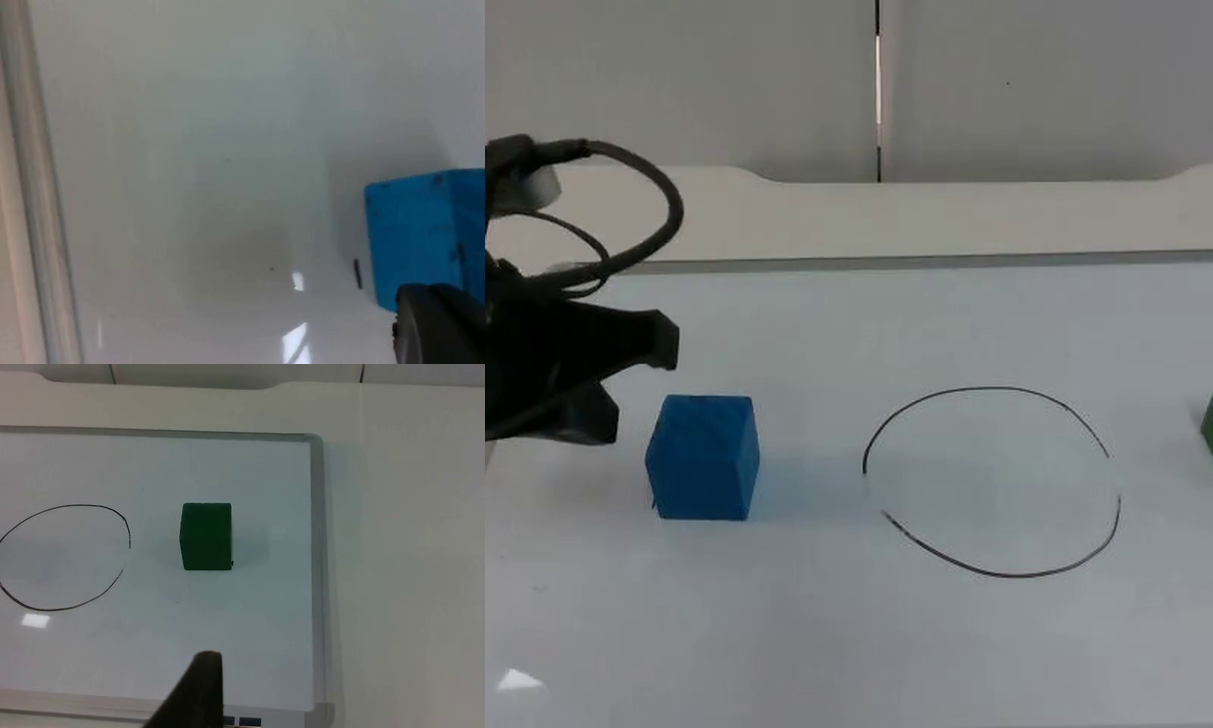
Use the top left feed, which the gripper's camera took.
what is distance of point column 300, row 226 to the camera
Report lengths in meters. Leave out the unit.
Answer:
0.185
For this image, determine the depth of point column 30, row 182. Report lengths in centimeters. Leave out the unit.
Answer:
16.4
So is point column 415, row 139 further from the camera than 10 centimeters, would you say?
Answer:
yes
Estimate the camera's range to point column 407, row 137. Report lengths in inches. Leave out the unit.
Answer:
8.0
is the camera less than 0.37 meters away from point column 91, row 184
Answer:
yes
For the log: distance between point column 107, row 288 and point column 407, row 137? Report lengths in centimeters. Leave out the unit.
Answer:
13.8
